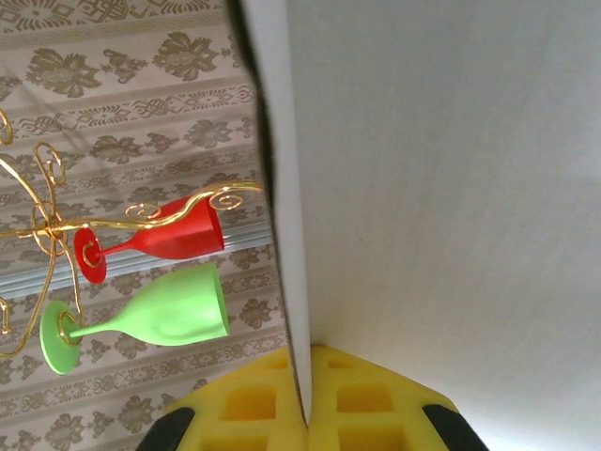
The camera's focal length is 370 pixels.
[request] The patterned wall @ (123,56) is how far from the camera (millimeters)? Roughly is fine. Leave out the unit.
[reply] 400
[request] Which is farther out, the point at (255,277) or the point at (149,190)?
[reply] point at (255,277)
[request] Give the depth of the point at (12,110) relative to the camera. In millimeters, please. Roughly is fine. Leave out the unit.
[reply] 425
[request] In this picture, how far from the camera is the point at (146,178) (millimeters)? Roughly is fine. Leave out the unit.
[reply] 610
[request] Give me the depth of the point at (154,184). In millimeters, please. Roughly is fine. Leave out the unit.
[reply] 629
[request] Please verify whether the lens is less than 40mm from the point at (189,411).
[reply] nope
